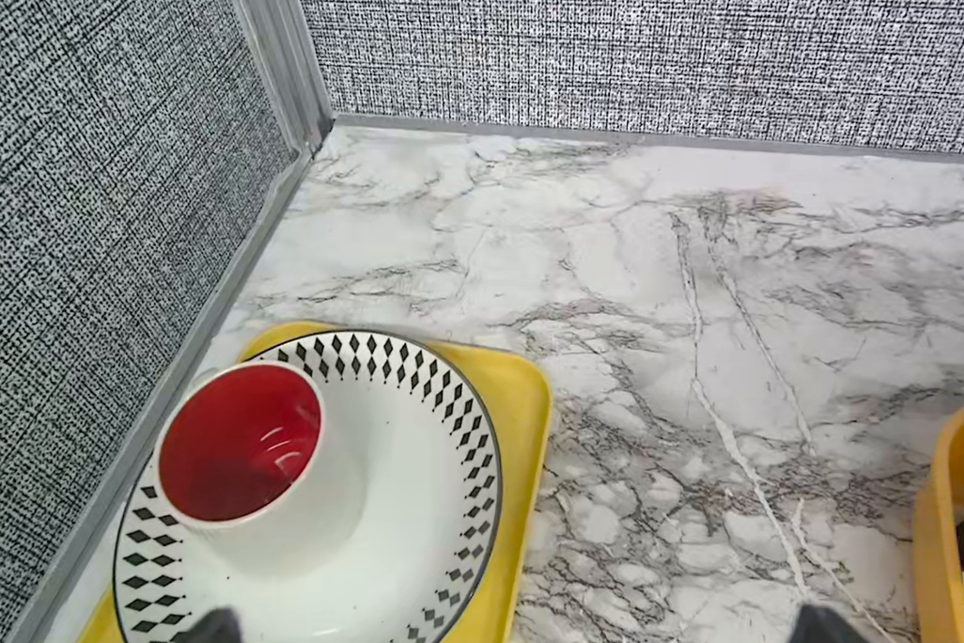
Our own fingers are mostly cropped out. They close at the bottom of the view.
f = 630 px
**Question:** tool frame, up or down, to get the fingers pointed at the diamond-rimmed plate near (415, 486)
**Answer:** Down

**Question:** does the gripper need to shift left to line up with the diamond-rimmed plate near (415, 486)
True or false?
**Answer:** True

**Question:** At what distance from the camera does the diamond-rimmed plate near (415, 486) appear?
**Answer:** 36.2 cm

